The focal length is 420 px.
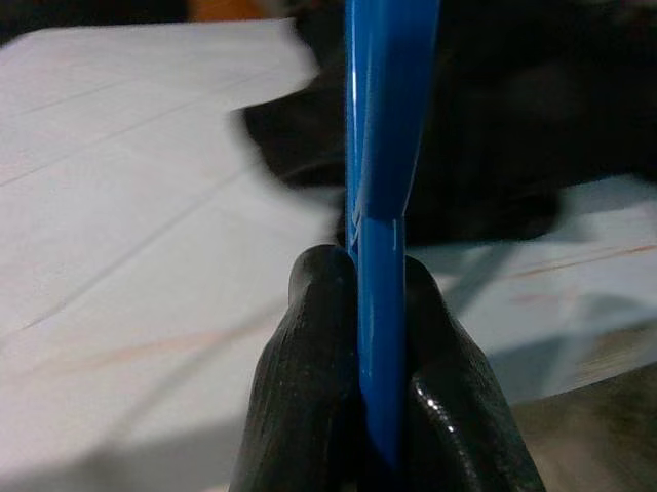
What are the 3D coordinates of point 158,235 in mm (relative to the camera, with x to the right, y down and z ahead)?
(-75, -4, 180)

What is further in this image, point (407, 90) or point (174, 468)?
point (174, 468)

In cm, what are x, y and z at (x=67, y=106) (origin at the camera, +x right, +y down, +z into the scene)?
(-20.1, -10.7, 31.4)

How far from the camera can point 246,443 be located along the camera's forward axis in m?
0.055

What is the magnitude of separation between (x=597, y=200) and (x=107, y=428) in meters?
0.232

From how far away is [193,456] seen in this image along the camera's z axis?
0.121m

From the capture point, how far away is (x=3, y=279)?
0.154 meters

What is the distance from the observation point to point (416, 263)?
0.263 ft

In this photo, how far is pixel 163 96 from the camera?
33.3 cm

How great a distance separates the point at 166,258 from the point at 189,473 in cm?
8.0

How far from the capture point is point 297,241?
7.00 inches

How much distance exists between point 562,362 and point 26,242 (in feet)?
0.722

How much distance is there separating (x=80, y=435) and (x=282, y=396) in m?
0.084

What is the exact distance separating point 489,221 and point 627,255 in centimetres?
6.1

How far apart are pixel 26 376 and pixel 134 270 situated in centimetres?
5.1

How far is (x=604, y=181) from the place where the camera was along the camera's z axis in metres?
0.224

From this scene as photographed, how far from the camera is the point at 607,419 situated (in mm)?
839

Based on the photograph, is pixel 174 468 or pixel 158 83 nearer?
pixel 174 468

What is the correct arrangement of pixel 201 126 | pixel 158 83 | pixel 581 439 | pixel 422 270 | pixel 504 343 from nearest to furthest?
pixel 422 270 < pixel 504 343 < pixel 201 126 < pixel 158 83 < pixel 581 439

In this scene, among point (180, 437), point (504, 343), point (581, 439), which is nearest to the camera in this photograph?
point (180, 437)

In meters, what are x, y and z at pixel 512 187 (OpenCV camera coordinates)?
(0.083, -0.026, 0.186)

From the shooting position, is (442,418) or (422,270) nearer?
(442,418)

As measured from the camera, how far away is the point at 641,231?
19.1 centimetres
